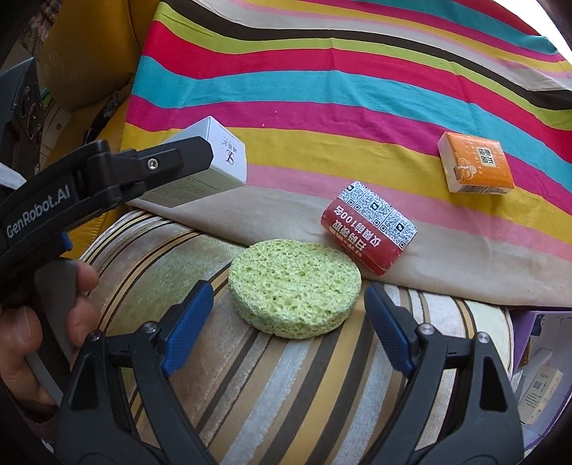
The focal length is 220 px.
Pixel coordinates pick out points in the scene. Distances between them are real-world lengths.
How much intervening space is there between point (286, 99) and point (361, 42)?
180mm

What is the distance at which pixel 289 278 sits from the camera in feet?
0.374

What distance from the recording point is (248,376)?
8.5cm

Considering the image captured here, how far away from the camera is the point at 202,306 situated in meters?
0.095

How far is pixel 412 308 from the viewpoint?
0.118 m

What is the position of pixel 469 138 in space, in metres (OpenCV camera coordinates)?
(0.160, -0.074, 0.137)

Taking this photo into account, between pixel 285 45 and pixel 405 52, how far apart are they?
188 millimetres

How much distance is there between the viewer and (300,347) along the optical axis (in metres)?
0.097

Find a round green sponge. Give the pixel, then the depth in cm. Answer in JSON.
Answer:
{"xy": [294, 286], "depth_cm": 10.9}

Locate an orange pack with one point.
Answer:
[476,162]

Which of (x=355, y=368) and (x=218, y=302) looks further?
(x=218, y=302)

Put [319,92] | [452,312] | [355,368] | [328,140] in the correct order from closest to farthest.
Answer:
1. [355,368]
2. [452,312]
3. [328,140]
4. [319,92]

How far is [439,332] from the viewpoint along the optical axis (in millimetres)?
63

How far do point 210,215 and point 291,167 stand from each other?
87 mm

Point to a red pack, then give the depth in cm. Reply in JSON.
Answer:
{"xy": [367, 228], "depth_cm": 13.2}

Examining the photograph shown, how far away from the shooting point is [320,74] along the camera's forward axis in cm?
22.6

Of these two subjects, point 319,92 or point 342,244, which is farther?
point 319,92

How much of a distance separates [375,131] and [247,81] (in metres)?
0.183

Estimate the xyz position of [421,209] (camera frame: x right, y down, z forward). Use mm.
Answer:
(108, -10, 158)

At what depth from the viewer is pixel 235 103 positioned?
237 millimetres
